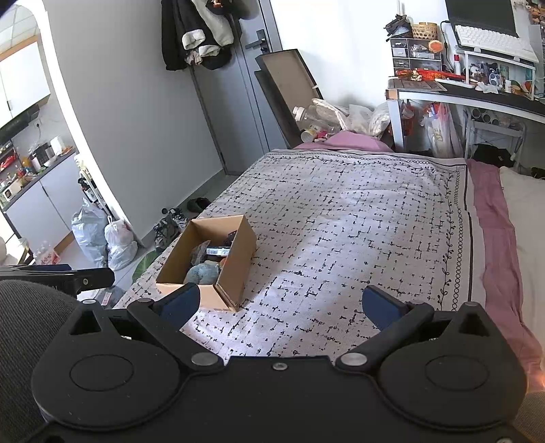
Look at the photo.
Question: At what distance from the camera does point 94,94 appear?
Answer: 1028 millimetres

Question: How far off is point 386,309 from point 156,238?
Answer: 1591 millimetres

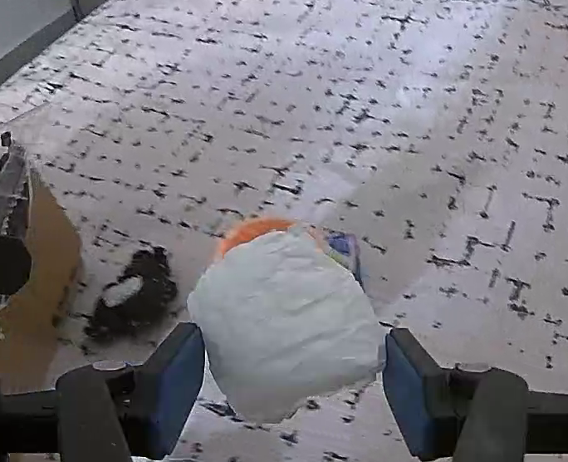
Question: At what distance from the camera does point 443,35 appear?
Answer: 523 millimetres

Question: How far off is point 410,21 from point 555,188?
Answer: 261 millimetres

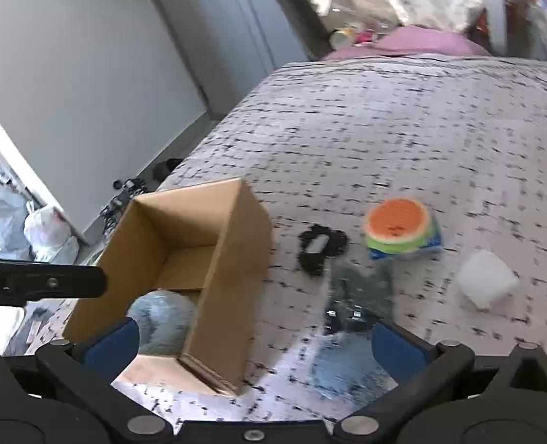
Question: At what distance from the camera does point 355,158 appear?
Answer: 487 millimetres

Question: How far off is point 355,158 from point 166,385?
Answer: 370 millimetres

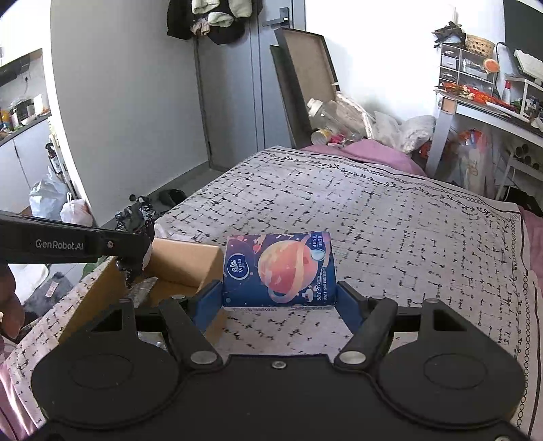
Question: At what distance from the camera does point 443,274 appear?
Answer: 330 millimetres

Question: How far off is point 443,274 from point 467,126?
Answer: 806 millimetres

